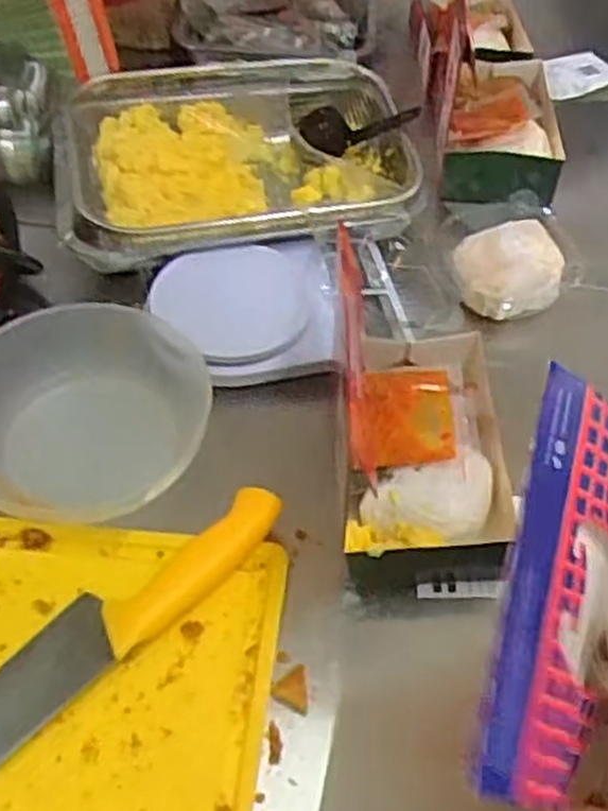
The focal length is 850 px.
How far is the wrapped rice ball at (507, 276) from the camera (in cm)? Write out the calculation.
Edges: (450, 267), (565, 267)
Actual span ≈ 9.6 cm
Span in the image = 565 − 450 = 115 px
Distance from the camera = focal length × actual span ÷ span in the image = 850 × 9.6 ÷ 115 = 71.0 cm
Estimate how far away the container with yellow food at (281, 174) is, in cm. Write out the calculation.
Edges: (54, 186), (410, 137)
Actual span ≈ 32.4 cm
Span in the image = √((410 − 54)² + (186 − 137)²) = 359 px
Distance from the camera = focal length × actual span ÷ span in the image = 850 × 32.4 ÷ 359 = 76.7 cm
